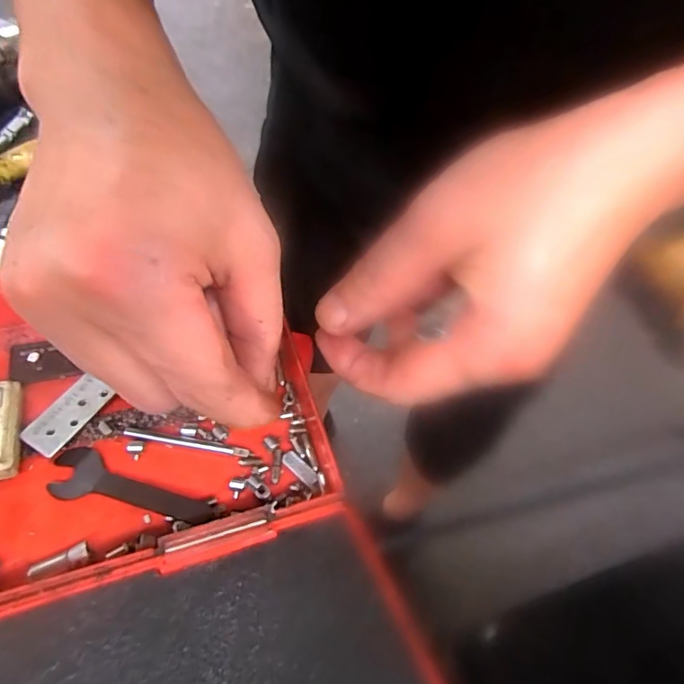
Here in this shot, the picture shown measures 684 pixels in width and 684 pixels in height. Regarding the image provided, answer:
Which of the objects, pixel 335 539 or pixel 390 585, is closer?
pixel 390 585

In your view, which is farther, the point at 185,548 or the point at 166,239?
the point at 185,548

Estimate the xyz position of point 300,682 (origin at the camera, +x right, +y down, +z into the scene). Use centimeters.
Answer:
(-1.1, 8.7, 12.8)

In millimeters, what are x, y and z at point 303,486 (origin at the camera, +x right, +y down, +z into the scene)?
(-16, 59, 205)

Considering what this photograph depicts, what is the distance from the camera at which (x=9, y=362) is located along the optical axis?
224 mm

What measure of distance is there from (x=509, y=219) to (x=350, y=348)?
3.16 inches

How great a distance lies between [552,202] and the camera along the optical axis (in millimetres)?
167

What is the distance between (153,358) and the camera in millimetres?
156

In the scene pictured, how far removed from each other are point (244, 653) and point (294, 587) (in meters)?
0.023

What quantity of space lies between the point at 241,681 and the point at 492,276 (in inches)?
5.48

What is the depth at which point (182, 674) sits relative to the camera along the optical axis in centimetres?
13.3

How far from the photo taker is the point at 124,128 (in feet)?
0.519

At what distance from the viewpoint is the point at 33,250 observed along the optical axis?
0.503 feet

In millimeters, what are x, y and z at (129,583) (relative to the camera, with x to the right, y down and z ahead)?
(-69, 79, 163)

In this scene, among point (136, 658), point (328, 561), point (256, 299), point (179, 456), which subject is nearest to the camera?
point (136, 658)

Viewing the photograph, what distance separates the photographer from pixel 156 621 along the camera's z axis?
0.486ft

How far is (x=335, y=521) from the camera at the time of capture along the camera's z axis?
179mm

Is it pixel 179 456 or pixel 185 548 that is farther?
pixel 179 456

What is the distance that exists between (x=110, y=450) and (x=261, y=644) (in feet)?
0.357

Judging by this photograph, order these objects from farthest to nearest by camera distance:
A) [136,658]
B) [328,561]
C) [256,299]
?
[256,299]
[328,561]
[136,658]

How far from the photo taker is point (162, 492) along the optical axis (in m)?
0.201

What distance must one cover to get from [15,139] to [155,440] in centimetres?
36.0
